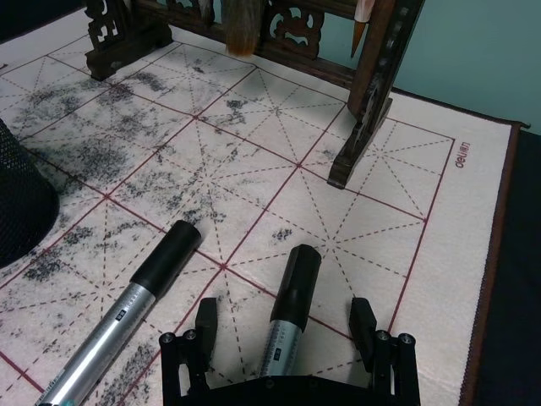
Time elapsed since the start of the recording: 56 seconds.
Determine the distance from the free marker near x=139, y=309 to point x=64, y=134. (in centimeters) -> roughly 17.7 cm
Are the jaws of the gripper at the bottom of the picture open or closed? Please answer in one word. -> Open
What is the distance between point x=211, y=238 and point x=63, y=52, measured point to point (centimeters)? -> It comes to 28.5 cm.
What's the z-distance of point x=64, y=134 from the camera (centimeters)? -> Maybe 26.8 cm.
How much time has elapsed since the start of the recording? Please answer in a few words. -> 56 seconds
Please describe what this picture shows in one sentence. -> The picture shows a black gripper above an ink-stained white mat with red grid lines, on which lie two silver markers with black caps, with a dark wooden brush stand behind them and a black mesh container at the left edge.
how far point x=471, y=85 from point x=344, y=342
(in centimeters) -> Somewhere around 26.7 cm.
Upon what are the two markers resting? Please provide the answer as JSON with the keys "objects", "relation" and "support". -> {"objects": "two markers", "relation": "on", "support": "white mat with red grid lines"}
